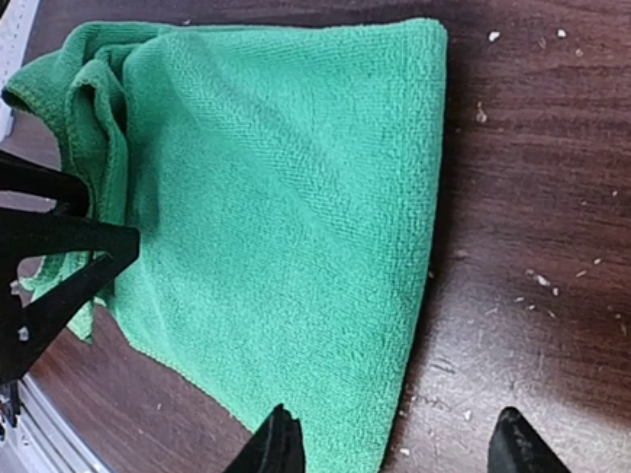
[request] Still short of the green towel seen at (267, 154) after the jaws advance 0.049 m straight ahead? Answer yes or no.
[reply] Yes
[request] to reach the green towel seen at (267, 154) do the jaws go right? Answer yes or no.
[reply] No
